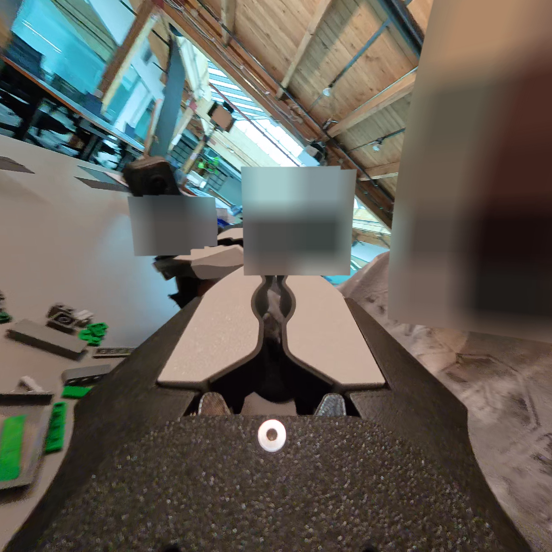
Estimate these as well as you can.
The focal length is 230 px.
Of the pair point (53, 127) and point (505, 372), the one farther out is point (53, 127).
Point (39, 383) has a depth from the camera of 0.16 m.
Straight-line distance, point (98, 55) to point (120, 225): 6.42 m.
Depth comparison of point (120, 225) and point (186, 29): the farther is point (186, 29).
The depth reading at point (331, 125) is 4.57 m.
